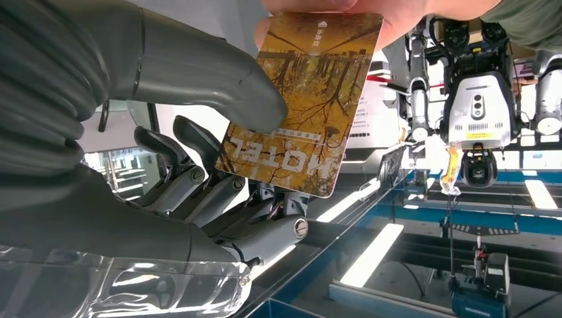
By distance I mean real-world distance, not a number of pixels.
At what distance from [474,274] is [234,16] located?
6.723 ft

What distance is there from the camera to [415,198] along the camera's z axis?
4.371 m

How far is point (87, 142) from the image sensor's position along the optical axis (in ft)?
3.716

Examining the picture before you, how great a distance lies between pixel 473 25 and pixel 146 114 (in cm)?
330.2

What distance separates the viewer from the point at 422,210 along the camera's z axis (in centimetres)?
413.7

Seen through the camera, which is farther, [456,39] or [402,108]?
[402,108]

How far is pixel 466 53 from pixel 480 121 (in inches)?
16.06

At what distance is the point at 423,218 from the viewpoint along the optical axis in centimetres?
418.1

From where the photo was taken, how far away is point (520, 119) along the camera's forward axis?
147.4 centimetres

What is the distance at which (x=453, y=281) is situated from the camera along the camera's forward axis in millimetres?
1816

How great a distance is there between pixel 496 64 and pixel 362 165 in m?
5.539

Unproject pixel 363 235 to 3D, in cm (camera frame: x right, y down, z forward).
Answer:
(107.3, 94.6, 370.4)

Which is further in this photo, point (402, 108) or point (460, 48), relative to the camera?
point (402, 108)

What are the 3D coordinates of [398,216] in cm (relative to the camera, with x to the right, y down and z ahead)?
(182.5, 84.0, 441.0)

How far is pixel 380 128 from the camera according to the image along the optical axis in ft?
22.233

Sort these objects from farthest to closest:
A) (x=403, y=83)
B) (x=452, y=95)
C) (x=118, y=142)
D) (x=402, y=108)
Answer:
(x=402, y=108)
(x=403, y=83)
(x=452, y=95)
(x=118, y=142)

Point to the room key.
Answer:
(301,99)

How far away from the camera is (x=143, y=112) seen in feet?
11.507
